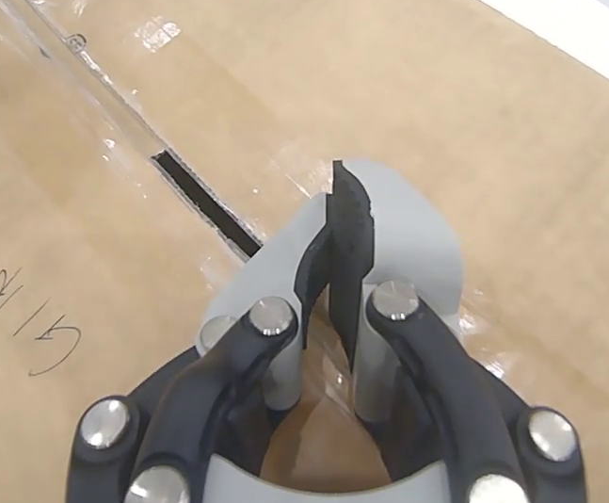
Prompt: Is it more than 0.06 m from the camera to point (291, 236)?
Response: Yes.

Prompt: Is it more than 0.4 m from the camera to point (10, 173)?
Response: No.

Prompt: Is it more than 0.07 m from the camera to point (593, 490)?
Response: Yes.

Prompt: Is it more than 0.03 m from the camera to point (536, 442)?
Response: Yes.

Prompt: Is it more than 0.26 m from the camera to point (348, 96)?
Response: No.

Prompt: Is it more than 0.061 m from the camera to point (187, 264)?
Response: Yes.

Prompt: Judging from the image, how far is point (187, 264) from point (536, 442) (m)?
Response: I get 0.10 m.

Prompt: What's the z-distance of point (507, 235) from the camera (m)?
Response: It's about 0.13 m away.

